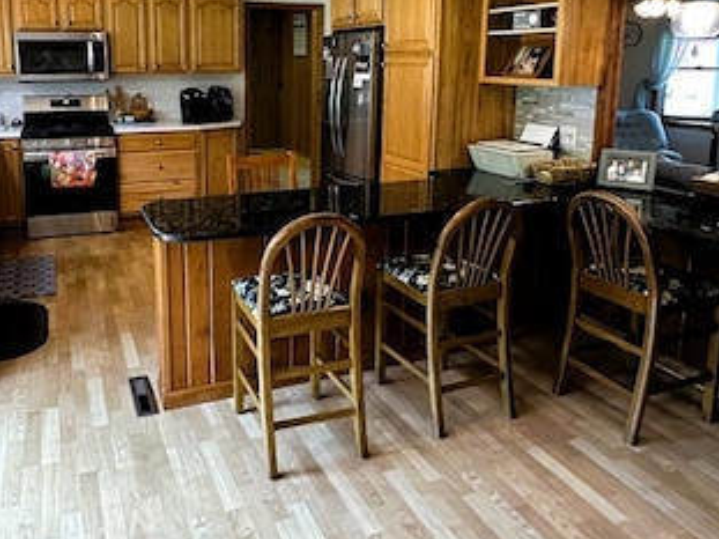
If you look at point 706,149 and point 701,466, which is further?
point 706,149

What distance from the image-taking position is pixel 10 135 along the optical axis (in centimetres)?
438

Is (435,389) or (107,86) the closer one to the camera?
(435,389)

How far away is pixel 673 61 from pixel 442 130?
219 inches

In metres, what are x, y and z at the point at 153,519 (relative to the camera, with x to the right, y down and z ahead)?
(-0.70, 0.80, 2.04)

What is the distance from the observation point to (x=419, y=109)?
143 inches

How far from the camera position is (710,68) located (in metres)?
7.59

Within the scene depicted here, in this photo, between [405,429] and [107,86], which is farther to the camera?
[107,86]

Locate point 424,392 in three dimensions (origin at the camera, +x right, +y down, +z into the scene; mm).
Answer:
(257, 522, 2956)

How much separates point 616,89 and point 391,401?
6.87 feet

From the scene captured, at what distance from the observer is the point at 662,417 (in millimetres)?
2917

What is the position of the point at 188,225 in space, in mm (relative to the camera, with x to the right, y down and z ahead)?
(-701, -184, 2314)

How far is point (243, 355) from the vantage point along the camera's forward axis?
8.79ft

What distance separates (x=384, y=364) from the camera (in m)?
3.11

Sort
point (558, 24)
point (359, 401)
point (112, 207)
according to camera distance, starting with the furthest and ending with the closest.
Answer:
1. point (112, 207)
2. point (558, 24)
3. point (359, 401)

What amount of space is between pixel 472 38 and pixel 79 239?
11.2ft

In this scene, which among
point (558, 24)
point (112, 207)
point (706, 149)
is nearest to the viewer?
point (558, 24)

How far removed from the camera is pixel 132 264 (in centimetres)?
413

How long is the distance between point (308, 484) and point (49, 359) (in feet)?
4.93

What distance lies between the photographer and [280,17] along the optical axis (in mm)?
7069

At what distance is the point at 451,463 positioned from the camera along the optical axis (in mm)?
2486

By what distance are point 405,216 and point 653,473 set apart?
4.16ft

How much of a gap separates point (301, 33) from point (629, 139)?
3.89 meters
